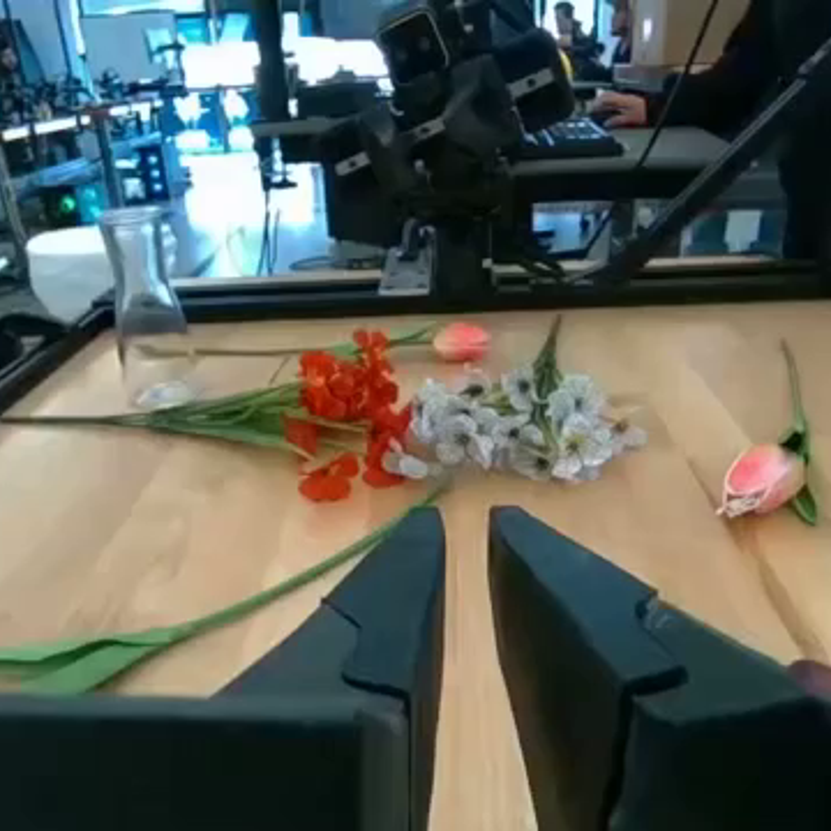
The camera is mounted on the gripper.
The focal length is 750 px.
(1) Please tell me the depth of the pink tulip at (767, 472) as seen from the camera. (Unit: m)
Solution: 0.385 m
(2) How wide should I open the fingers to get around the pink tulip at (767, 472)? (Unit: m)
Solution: 0.040 m
